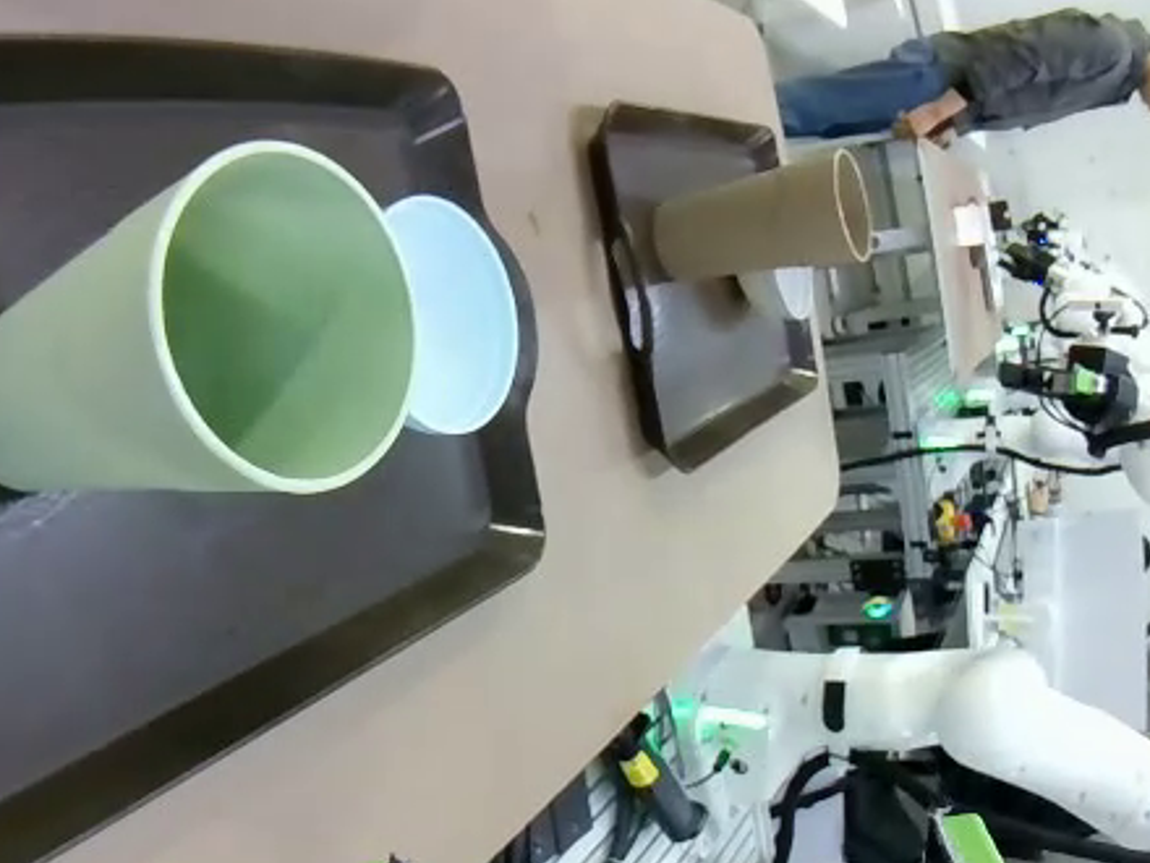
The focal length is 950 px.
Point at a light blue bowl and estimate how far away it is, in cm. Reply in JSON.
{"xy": [456, 270], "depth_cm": 44.4}
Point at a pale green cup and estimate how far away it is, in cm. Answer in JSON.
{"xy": [228, 343], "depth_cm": 28.5}
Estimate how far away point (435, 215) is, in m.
0.430
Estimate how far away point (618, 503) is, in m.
0.681
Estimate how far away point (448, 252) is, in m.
0.437
